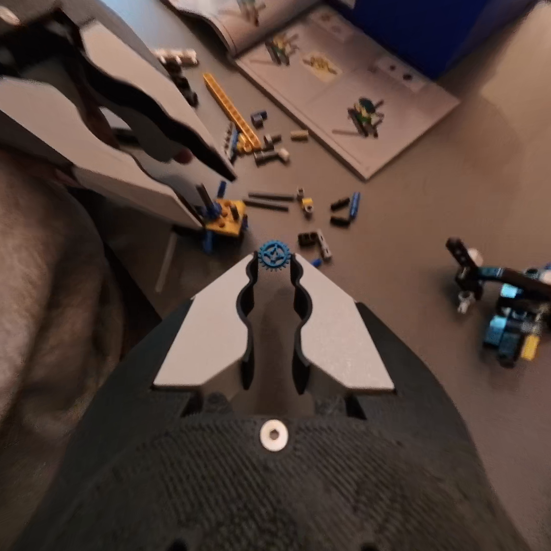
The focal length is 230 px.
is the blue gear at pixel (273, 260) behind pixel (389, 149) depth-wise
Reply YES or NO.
NO
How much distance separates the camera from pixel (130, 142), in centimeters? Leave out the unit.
21.6
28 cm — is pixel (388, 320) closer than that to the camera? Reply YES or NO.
YES
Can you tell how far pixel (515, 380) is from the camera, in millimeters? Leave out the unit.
158
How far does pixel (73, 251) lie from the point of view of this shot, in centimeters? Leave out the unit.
15.5
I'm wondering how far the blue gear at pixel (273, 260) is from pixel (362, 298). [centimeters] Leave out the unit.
7.7
